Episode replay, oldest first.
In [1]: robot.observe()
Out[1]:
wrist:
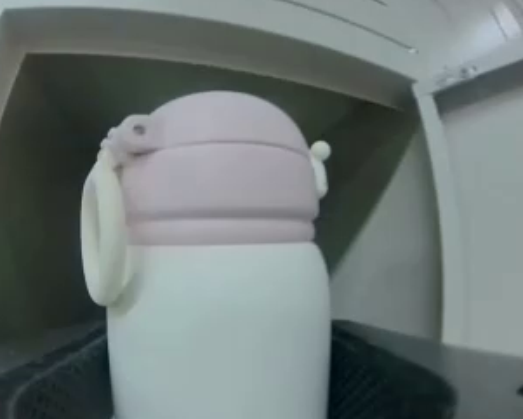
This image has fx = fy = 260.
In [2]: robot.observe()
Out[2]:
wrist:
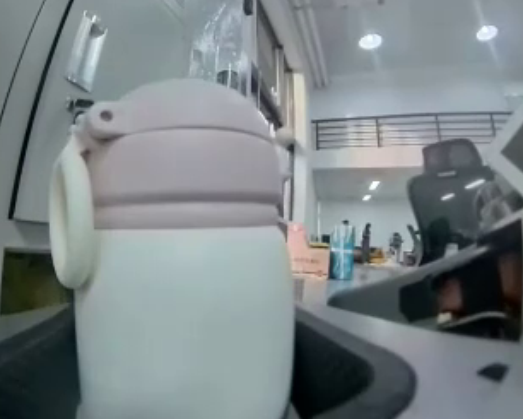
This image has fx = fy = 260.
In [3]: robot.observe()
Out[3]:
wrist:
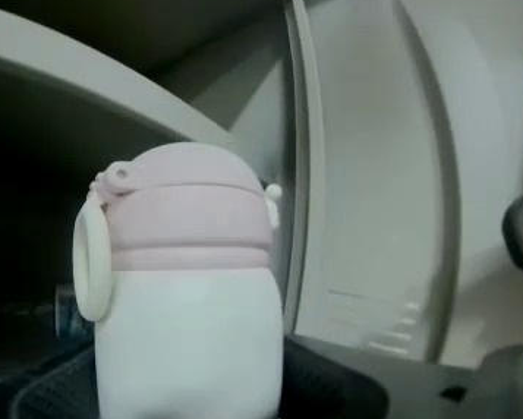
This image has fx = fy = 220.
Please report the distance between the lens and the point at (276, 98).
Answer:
25.7 centimetres
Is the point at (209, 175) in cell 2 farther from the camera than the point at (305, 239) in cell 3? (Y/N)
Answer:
N
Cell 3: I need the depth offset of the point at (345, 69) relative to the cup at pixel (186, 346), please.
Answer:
13.8 centimetres
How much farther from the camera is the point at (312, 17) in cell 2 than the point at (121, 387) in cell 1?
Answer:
414.4 centimetres
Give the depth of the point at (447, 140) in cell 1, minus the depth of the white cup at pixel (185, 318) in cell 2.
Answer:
9.2 centimetres
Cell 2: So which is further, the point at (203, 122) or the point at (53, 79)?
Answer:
The point at (53, 79)
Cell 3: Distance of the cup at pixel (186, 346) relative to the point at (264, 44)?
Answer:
32.6 centimetres
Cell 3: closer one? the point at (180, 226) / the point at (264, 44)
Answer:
The point at (180, 226)
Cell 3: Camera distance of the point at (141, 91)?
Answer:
9.1 centimetres
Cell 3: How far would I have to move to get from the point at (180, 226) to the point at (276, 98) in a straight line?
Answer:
24.4 centimetres
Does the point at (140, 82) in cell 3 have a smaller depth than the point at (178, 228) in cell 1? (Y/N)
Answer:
N
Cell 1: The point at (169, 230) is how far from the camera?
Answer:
6.0 centimetres
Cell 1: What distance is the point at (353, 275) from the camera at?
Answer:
24.2 centimetres
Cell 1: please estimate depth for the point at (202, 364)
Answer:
5.6 centimetres
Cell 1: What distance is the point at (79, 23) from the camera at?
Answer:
8.8 centimetres
